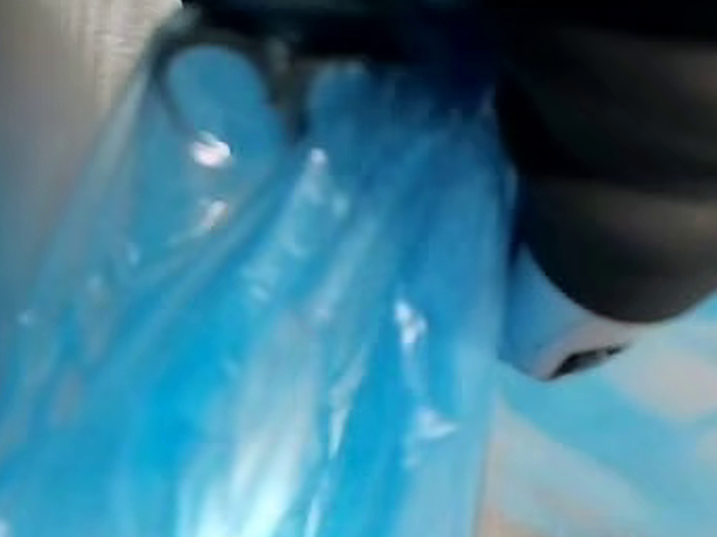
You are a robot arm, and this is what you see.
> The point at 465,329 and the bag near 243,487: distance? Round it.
3 cm
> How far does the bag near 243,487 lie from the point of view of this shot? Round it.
8 cm
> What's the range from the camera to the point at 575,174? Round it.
6 cm
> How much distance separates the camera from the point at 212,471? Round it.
8 cm
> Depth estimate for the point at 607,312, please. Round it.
8 cm
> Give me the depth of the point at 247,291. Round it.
8 cm
